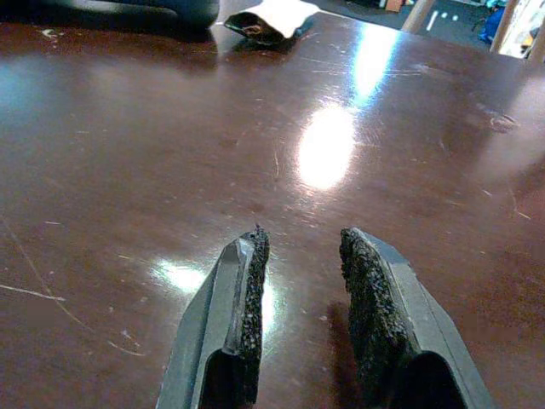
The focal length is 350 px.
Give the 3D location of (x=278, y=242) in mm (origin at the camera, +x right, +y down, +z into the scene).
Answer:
(2, 17, 140)

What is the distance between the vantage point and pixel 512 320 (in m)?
0.13

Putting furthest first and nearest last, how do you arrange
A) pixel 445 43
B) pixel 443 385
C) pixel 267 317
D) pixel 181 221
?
pixel 445 43, pixel 181 221, pixel 267 317, pixel 443 385

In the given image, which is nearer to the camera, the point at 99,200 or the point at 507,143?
the point at 99,200

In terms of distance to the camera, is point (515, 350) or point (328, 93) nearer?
point (515, 350)

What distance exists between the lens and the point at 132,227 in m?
0.14

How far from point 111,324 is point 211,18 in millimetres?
294

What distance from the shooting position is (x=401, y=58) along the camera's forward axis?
348 millimetres

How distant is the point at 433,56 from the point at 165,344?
38.8 cm

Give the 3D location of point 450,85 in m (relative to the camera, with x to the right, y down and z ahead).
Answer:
(0.159, -0.103, 0.309)

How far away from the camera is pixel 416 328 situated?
0.235 ft

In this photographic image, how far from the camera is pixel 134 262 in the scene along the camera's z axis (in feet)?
0.41

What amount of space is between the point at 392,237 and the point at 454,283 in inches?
1.17

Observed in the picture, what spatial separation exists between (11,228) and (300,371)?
0.12 meters

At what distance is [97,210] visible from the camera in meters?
0.14

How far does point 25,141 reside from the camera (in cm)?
16.7

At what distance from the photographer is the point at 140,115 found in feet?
0.66

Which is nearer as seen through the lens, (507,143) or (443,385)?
(443,385)

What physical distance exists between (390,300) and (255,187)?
0.317 ft

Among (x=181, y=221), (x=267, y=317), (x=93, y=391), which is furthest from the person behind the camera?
(x=181, y=221)

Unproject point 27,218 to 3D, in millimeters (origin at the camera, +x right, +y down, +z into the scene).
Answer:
(-94, 7, 132)

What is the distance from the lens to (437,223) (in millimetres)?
162

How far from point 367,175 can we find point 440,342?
0.407 feet
